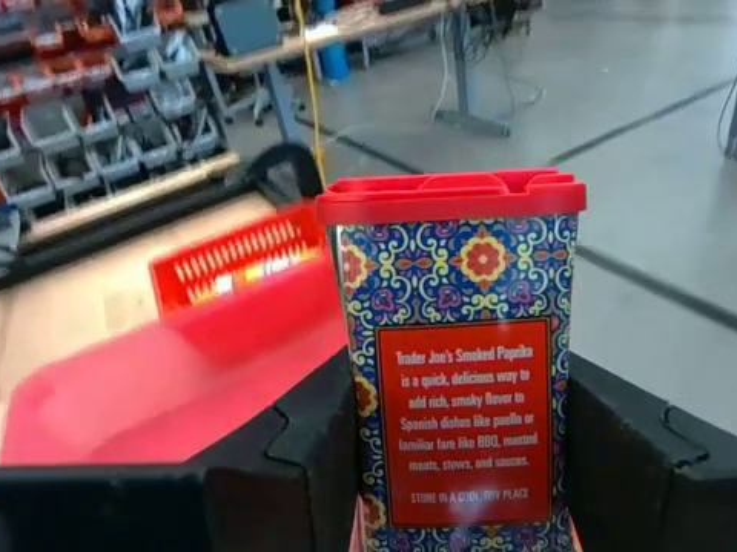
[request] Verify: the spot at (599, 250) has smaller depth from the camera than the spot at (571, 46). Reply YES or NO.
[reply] YES
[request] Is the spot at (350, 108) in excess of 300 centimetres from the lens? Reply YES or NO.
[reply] YES
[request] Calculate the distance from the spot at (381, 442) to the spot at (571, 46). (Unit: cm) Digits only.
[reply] 461
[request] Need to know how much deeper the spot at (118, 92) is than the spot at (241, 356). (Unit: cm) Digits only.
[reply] 154
